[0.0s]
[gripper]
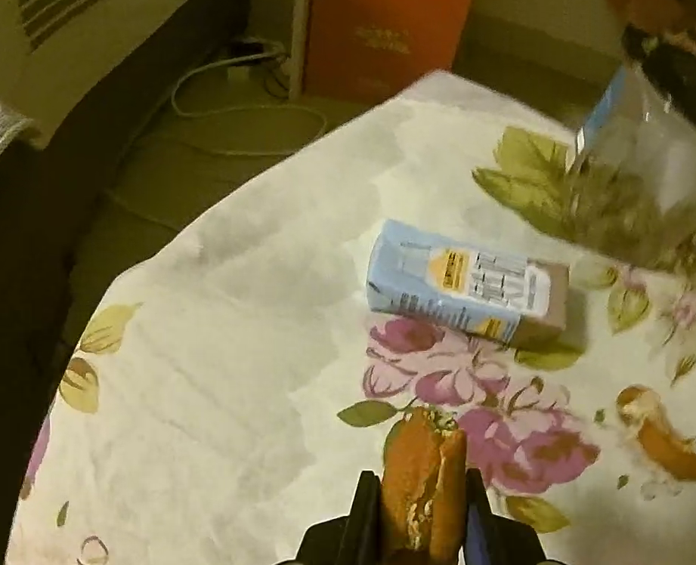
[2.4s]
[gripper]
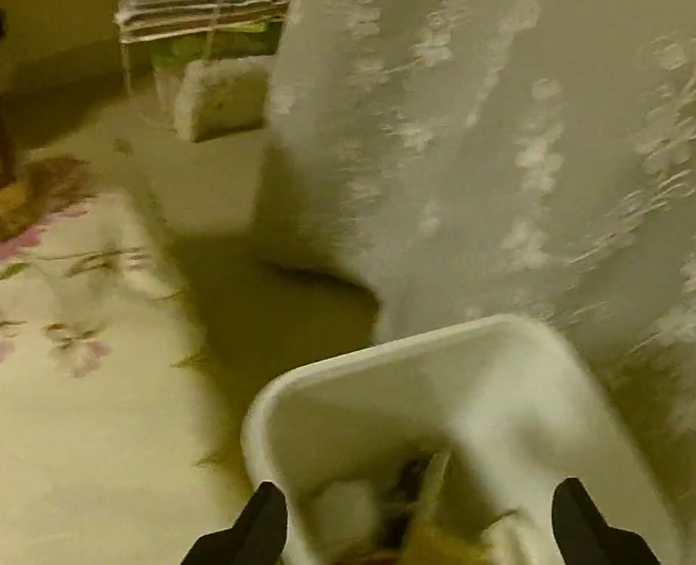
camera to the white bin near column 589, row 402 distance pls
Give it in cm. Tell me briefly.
27.8 cm or so.
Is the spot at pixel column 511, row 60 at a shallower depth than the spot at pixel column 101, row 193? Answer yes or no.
yes
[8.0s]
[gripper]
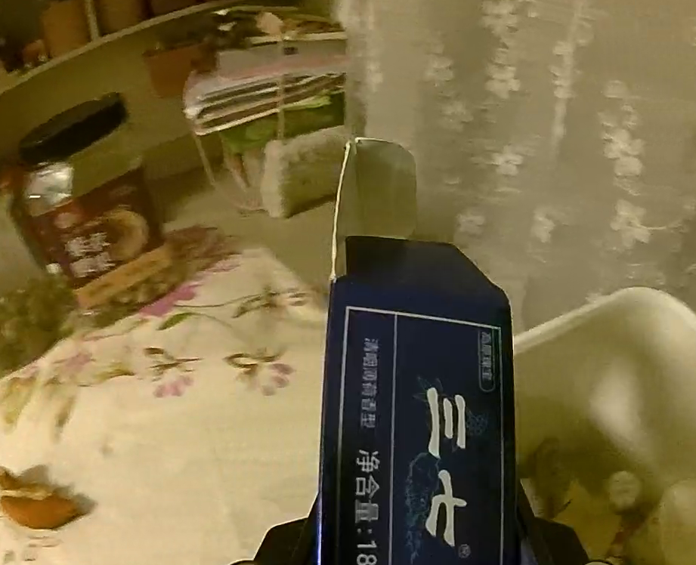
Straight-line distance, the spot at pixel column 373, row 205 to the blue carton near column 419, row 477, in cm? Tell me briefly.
Around 9.4 cm, point to point.
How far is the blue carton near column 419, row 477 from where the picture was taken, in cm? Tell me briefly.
The camera is 7.9 cm from the blue carton near column 419, row 477.
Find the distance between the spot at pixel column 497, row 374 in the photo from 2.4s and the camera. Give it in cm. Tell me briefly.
The depth is 34.4 cm.
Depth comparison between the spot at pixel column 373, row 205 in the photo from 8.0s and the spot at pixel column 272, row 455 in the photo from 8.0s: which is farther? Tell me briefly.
The spot at pixel column 272, row 455 in the photo from 8.0s is the farther one.
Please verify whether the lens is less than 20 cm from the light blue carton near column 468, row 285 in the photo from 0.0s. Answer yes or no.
no
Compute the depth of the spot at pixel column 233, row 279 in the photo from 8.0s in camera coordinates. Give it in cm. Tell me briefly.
37.9 cm from the camera.
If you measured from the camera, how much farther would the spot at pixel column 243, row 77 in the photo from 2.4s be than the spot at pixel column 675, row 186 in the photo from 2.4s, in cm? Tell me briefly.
Just about 56.0 cm.
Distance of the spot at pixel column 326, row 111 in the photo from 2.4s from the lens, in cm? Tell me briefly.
Close to 44.4 cm.
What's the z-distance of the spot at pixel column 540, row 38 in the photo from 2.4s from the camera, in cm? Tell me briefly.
About 23.0 cm from the camera.
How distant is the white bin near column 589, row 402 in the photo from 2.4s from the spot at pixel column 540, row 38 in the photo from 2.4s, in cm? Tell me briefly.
That's roughly 23.9 cm.
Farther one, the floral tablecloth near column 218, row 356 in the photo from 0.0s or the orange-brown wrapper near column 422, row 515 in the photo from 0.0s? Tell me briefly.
I think the floral tablecloth.
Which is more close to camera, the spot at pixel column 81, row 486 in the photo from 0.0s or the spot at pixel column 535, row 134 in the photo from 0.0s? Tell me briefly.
It's the spot at pixel column 81, row 486 in the photo from 0.0s.
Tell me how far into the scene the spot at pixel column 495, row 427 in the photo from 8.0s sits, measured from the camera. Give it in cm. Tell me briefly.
It's about 8.5 cm away.
